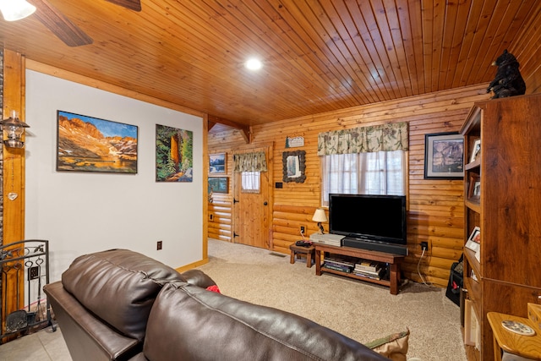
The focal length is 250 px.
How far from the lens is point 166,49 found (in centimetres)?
219

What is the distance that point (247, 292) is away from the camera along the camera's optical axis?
3.02 metres

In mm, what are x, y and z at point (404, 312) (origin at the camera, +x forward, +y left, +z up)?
(2574, -1385, -1363)

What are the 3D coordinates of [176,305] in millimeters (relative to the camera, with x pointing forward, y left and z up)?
(824, 312, -414)

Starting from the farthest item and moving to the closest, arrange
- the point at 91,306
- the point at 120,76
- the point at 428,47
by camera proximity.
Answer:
1. the point at 120,76
2. the point at 428,47
3. the point at 91,306

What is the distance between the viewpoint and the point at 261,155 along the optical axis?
4895 millimetres

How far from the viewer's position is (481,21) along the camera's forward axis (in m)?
1.82

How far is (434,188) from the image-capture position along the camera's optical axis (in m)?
3.25

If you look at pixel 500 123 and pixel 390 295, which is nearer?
pixel 500 123

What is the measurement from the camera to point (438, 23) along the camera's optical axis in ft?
6.04

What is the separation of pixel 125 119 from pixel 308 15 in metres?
2.51

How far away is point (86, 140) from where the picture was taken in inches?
108

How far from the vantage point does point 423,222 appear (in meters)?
3.31

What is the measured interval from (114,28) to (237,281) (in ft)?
9.81

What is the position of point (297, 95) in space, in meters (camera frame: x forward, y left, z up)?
(3.37, -0.36, 1.14)

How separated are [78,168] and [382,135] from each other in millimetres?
3820

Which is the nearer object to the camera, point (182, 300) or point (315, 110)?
point (182, 300)

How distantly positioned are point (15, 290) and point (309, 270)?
3261mm

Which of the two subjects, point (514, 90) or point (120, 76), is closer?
point (514, 90)

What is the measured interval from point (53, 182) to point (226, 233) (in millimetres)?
3558

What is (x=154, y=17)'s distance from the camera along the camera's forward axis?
69.7 inches

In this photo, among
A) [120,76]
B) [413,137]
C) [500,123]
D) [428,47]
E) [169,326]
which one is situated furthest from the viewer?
[413,137]

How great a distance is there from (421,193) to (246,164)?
3139 millimetres
